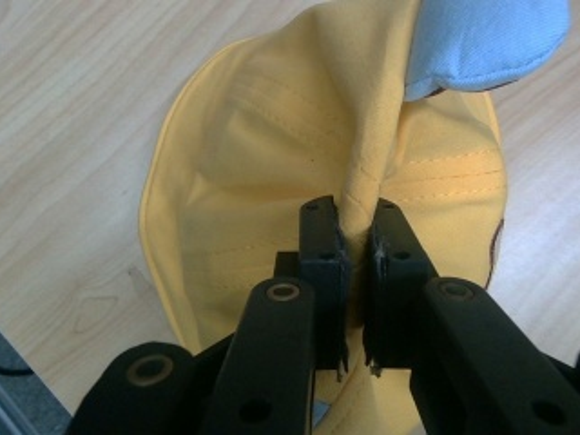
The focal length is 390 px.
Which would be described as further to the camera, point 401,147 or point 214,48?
point 214,48

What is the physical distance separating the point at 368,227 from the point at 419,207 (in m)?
0.043

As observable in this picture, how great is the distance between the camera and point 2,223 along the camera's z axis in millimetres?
234

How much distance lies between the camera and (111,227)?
9.02 inches

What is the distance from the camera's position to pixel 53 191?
9.12 inches

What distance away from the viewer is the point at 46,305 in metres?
0.231

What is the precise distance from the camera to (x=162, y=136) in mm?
221

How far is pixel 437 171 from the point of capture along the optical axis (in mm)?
132

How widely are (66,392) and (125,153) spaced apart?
0.141 metres

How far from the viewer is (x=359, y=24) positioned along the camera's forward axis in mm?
113

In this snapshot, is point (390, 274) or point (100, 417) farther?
point (390, 274)

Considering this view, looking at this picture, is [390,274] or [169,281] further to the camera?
[169,281]

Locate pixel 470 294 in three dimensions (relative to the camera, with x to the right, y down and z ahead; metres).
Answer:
(0.033, 0.014, 0.071)

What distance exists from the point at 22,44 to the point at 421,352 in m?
0.271

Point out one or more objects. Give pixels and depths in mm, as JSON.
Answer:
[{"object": "wooden table", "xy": [35, 116], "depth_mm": 233}, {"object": "yellow cloth bucket hat", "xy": [261, 171], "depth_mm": 158}]

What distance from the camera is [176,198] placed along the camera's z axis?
0.217m

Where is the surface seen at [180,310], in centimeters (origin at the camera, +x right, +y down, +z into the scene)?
(-5.8, 5.0, 21.3)

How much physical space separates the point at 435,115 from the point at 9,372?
43.08 inches
